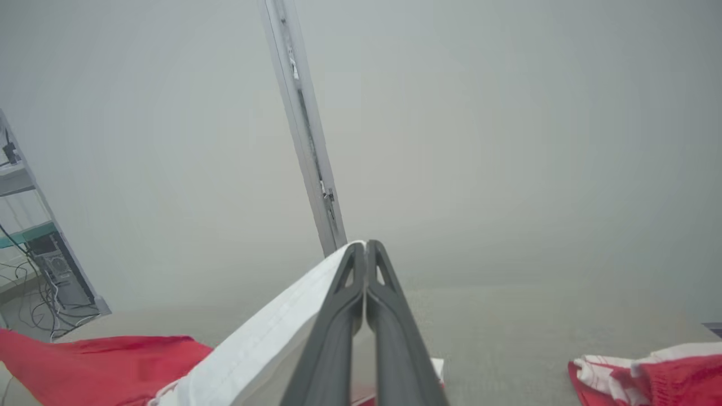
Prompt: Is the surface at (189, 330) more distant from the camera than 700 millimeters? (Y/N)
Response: N

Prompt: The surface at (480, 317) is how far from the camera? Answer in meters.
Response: 0.360 meters

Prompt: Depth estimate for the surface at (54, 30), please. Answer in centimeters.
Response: 67.7 centimeters

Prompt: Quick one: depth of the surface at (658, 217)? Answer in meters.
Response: 0.563 meters

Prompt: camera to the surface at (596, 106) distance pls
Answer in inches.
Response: 20.6 inches

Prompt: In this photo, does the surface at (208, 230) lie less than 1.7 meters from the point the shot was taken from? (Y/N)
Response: Y

